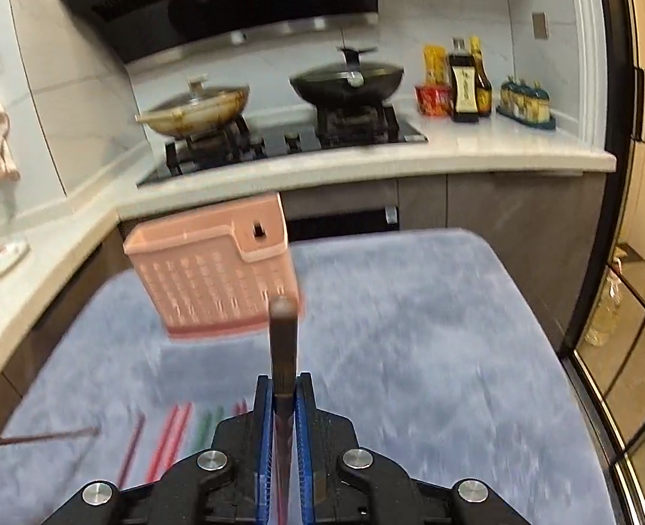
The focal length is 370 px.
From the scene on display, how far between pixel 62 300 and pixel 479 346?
707 mm

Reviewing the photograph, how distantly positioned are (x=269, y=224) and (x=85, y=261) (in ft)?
1.650

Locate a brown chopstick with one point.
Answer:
(283,337)

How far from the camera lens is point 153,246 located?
379 millimetres

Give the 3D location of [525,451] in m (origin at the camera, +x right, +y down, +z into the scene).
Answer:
(0.185, 0.159, 0.262)

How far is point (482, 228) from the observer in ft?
2.902

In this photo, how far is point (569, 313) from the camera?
1.061 m

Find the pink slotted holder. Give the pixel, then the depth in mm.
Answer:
(217, 277), 411 mm

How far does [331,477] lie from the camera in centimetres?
6.9

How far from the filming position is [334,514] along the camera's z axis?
60 millimetres

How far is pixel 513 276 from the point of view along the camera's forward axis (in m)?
0.966

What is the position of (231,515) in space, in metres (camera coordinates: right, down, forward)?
(-0.017, 0.049, 0.058)

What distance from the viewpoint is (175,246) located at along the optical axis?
384 mm

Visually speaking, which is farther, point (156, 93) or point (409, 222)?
point (156, 93)

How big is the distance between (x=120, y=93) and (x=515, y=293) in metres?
1.329

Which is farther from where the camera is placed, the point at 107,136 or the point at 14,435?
the point at 107,136

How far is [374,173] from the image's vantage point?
798mm

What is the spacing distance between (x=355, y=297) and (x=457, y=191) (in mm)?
497

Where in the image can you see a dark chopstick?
(44,437)

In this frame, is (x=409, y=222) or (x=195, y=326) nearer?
(x=195, y=326)
